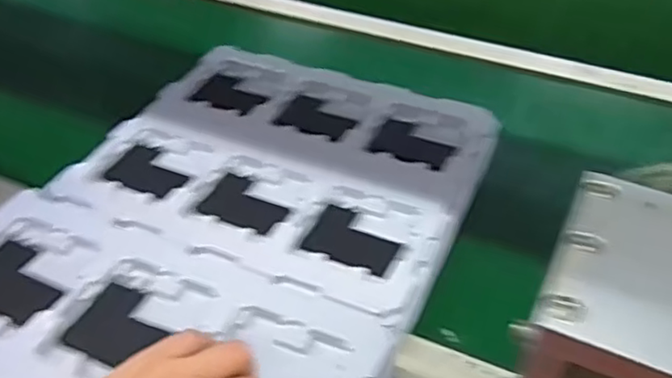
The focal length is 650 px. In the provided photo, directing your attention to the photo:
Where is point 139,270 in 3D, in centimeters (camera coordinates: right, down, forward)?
(-14.1, 5.9, 46.7)

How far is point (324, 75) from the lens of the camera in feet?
2.315

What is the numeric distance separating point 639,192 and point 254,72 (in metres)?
0.527

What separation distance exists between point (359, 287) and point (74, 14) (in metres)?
1.149

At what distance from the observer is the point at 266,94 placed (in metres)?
0.675

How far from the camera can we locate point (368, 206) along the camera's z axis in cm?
54.3

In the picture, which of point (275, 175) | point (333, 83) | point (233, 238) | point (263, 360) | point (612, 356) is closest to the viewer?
point (612, 356)

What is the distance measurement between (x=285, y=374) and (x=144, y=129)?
318 mm

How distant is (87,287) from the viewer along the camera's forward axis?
1.471ft

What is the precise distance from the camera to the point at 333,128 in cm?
63.1

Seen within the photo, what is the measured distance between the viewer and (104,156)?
0.592 m

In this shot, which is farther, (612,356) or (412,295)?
(412,295)

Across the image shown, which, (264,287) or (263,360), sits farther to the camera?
(264,287)

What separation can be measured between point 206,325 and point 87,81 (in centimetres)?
117.7

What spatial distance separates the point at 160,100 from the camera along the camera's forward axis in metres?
0.653

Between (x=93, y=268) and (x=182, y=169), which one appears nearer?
(x=93, y=268)

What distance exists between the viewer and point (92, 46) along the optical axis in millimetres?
1429

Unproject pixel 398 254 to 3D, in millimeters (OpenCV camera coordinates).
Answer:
(48, 51, 501)

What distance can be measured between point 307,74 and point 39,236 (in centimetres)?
33.2

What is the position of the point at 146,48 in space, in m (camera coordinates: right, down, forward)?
(-0.435, -0.322, 1.494)

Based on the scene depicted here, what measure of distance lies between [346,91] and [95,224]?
0.294 meters

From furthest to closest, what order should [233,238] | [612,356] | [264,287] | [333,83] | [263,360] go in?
[333,83] → [233,238] → [264,287] → [263,360] → [612,356]

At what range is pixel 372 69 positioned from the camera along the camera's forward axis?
104.8 centimetres
